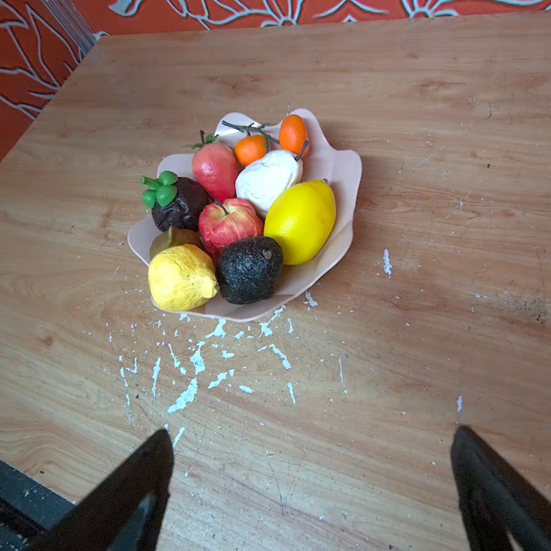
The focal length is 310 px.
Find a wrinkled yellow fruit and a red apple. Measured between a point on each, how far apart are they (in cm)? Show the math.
Wrinkled yellow fruit: pixel (180, 279), depth: about 25.3 cm
Red apple: pixel (228, 228), depth: about 30.4 cm
Difference in the image plane: about 5.1 cm
Depth difference = 30.4 - 25.3 = 5.1 cm
Straight-line distance = sqrt(difference in the image plane^2 + depth difference^2) = sqrt(5.1^2 + 5.1^2) = 7.2 cm
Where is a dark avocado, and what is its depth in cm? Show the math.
Location: (250, 270)
Edges: (216, 274), (282, 267)
Size in pixels = sqrt((282 - 216)^2 + (274 - 267)^2) = 66 px
Actual size: about 5.9 cm
Depth = focal length * actual size / size in pixels = 310 * 5.9 / 66 = 27.7 cm
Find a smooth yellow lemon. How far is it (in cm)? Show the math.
Location: (299, 222)
Edges: (283, 192), (322, 247)
Size in pixels = sqrt((322 - 283)^2 + (247 - 192)^2) = 67 px
Actual size: about 6.2 cm
Depth = focal length * actual size / size in pixels = 310 * 6.2 / 67 = 28.7 cm
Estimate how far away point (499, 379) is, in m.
0.264
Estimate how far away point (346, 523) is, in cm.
24.5
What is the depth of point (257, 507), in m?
0.262
